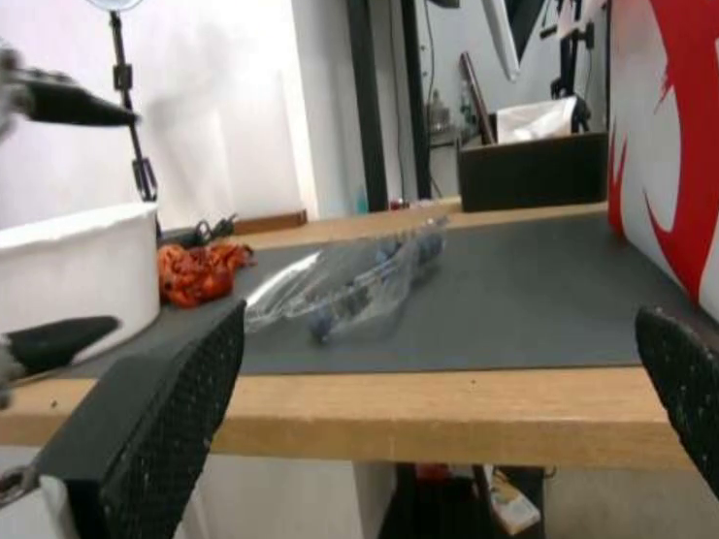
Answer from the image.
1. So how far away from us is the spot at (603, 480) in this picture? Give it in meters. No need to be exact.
Roughly 1.38 meters.
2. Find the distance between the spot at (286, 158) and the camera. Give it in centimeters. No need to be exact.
The spot at (286, 158) sits about 95 centimeters away.
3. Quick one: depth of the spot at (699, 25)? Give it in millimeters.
272 millimeters from the camera.
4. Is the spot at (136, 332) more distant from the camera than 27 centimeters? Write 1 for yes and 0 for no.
1
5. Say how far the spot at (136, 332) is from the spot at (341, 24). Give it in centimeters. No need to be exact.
Around 81 centimeters, point to point.
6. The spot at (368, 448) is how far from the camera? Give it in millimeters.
I'd say 277 millimeters.
